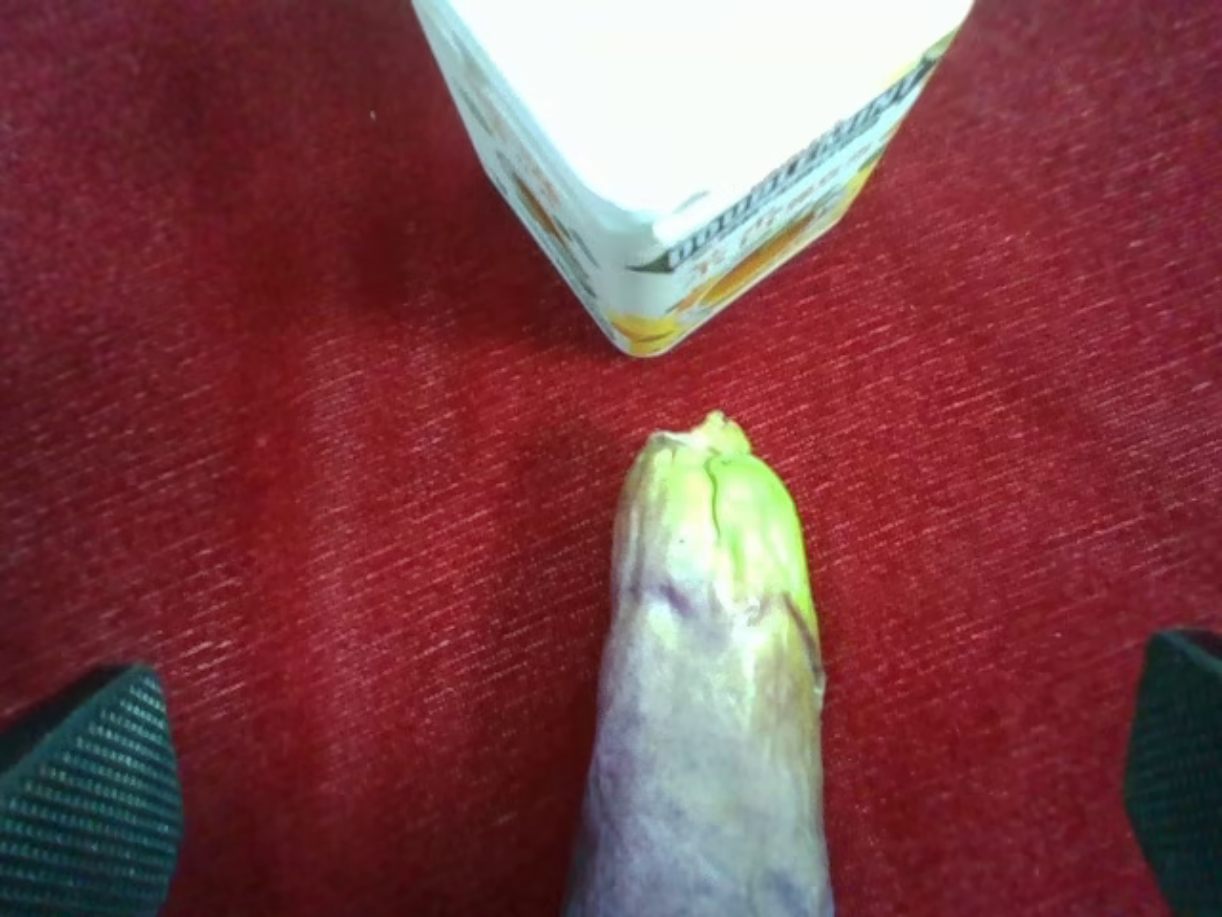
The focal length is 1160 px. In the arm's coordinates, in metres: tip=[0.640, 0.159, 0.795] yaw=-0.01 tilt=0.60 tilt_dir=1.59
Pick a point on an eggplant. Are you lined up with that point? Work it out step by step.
Eggplant: at (701, 807)
Spot straight below the gripper: (652, 724)
Gap right in the image ≈ 0.005 m
Gap up in the image ≈ -0.010 m
Image right, in the arm's axes = (cos(yaw), sin(yaw)) = (cos(-0.01), sin(-0.01)) = (1.000, -0.010)
Image up, in the arm's axes = (-sin(yaw), cos(yaw)) = (0.010, 1.000)
Move = gap right × image right + gap up × image up = 0.005 × (1.000, -0.010) + (-0.010) × (0.010, 1.000) = (0.005, -0.010) m
Target = tip + move = (0.640, 0.159) + (0.005, -0.010) = (0.645, 0.149) m
Length of the move = √(0.005² + (-0.010)²) = 0.011 m
Lined up (within 0.02 m)? 0.011 < 0.02, so yes
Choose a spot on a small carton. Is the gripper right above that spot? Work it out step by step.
Small carton: at (673, 144)
Spot straight below the gripper: (652, 724)
Gap right in the image ≈ 0.004 m
Gap up in the image ≈ 0.049 m
Image right, in the arm's axes = (cos(yaw), sin(yaw)) = (cos(-0.01), sin(-0.01)) = (1.000, -0.010)
Image up, in the arm's axes = (-sin(yaw), cos(yaw)) = (0.010, 1.000)
Move = gap right × image right + gap up × image up = 0.004 × (1.000, -0.010) + 0.049 × (0.010, 1.000) = (0.004, 0.049) m
Target = tip + move = (0.640, 0.159) + (0.004, 0.049) = (0.644, 0.208) m
Length of the move = √(0.004² + 0.049²) = 0.049 m
Lined up (within 0.02 m)? 0.049 ≥ 0.02, so no
